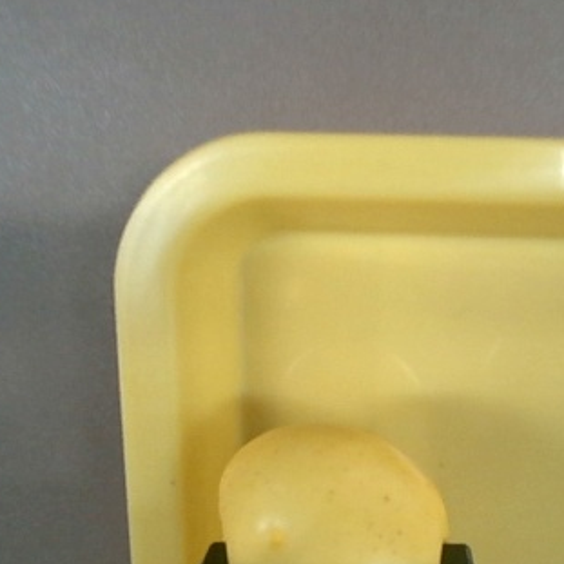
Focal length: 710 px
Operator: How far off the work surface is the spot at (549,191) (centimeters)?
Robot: 1.7
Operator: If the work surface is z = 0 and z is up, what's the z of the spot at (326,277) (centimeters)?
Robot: 0.0
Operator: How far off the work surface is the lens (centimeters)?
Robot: 19.0
